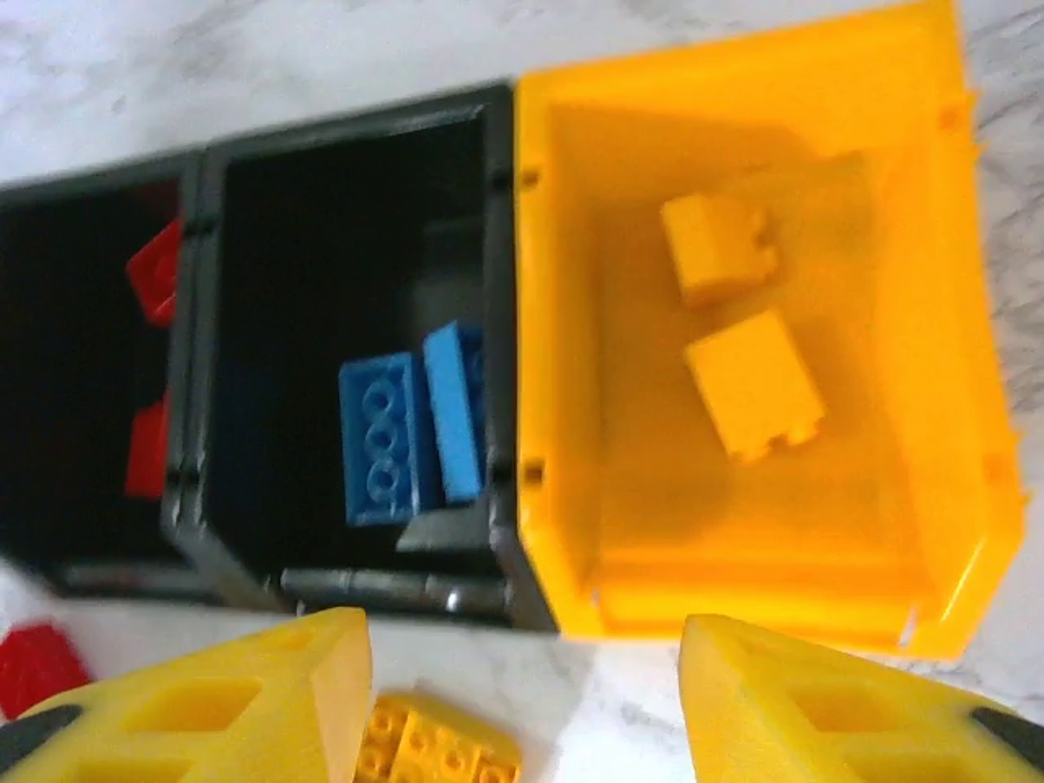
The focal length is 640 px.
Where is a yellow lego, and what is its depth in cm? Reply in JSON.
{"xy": [752, 376], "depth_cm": 21.1}
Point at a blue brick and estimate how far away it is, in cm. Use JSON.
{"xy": [385, 415], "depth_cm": 25.8}
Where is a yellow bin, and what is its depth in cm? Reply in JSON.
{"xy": [871, 537], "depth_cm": 22.1}
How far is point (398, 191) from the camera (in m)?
0.255
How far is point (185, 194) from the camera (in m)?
0.236
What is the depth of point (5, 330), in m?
0.270
